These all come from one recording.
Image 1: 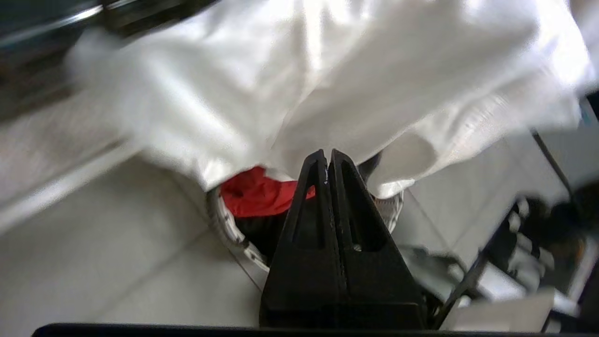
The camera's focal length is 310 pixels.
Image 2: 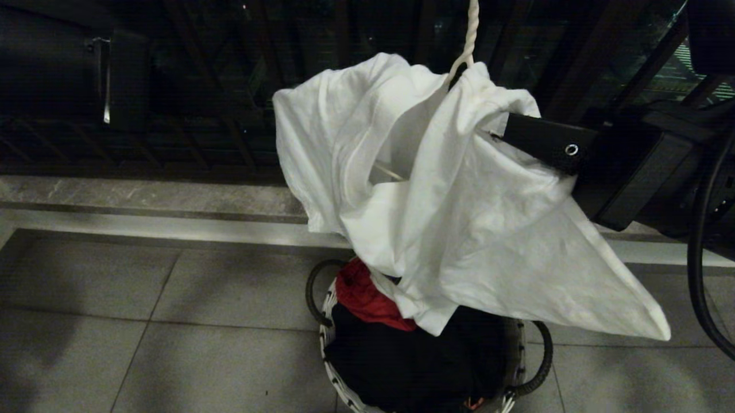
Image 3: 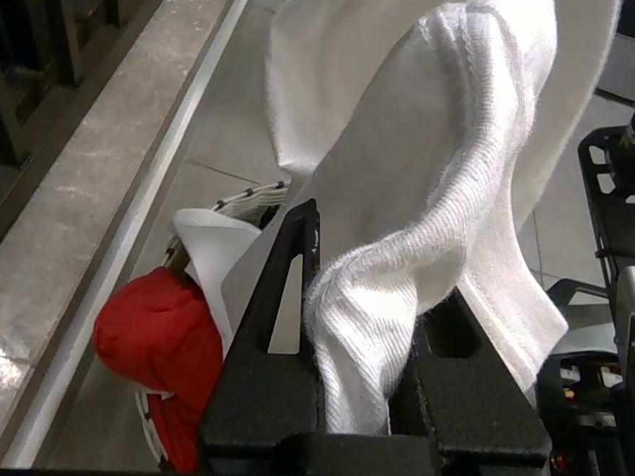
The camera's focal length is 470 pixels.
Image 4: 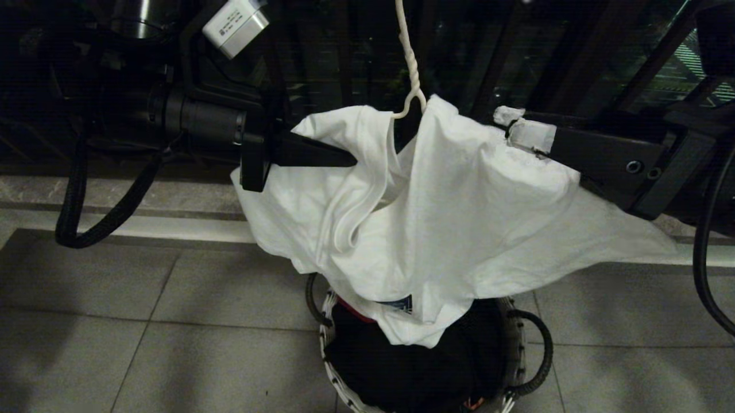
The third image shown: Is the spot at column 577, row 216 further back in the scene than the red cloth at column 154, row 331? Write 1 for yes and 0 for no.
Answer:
1
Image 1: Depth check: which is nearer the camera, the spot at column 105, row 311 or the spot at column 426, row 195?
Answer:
the spot at column 105, row 311
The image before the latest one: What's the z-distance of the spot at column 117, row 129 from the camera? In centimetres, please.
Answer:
approximately 59 centimetres
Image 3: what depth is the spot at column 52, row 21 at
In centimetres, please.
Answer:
approximately 46 centimetres
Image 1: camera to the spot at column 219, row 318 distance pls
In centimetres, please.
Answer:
approximately 76 centimetres
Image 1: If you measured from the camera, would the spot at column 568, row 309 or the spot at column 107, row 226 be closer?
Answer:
the spot at column 568, row 309
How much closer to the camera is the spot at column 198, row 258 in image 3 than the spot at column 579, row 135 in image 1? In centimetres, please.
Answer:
83 centimetres
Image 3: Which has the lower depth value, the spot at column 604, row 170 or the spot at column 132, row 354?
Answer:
the spot at column 132, row 354
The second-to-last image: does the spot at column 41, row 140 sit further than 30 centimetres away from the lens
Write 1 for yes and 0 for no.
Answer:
1
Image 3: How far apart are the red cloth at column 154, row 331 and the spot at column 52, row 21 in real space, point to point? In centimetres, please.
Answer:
approximately 34 centimetres
